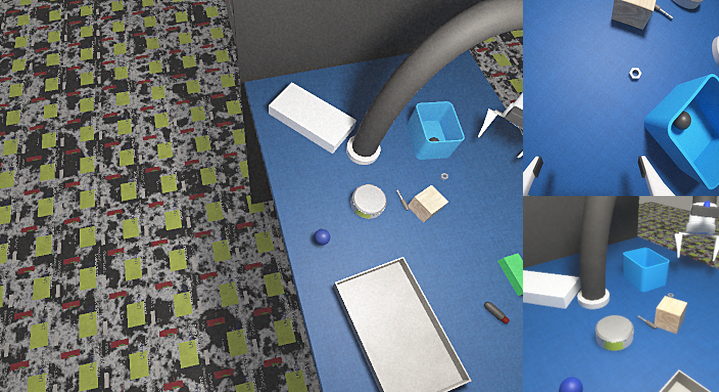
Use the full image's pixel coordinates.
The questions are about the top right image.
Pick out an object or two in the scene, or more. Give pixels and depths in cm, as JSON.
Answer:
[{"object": "block", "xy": [633, 12], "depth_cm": 19.4}, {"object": "bin", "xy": [706, 131], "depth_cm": 23.7}, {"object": "nut", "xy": [637, 71], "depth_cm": 22.1}, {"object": "ball", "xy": [682, 121], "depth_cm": 20.0}, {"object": "plug", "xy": [662, 11], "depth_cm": 23.7}]

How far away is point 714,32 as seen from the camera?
264 mm

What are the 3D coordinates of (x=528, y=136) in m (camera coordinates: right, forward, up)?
(-0.141, 0.193, -0.061)

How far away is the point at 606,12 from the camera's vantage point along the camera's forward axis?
0.23 metres

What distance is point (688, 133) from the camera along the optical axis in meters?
0.23

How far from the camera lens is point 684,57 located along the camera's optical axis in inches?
9.59

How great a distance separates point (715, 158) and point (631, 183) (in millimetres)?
140

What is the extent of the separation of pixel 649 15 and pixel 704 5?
0.665ft

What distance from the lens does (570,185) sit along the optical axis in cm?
19.8

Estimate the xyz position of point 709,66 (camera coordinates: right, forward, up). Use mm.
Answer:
(173, 252, 60)

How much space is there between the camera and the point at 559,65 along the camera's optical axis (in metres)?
0.21

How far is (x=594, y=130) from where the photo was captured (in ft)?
0.69

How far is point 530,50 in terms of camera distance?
8.02 inches

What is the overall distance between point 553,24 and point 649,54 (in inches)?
6.70
